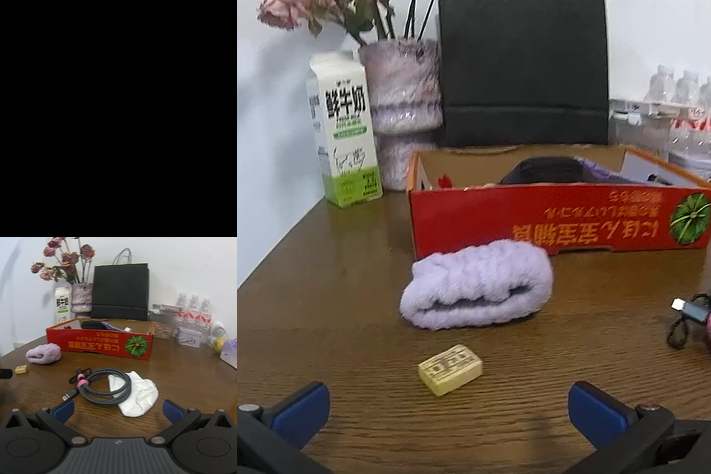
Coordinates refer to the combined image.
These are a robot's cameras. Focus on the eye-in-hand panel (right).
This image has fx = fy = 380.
Along the camera's viewing axis, the yellow block at (450, 370) is 8.1 inches out.
Physically, the yellow block at (450, 370) is about 1.4 inches in length.
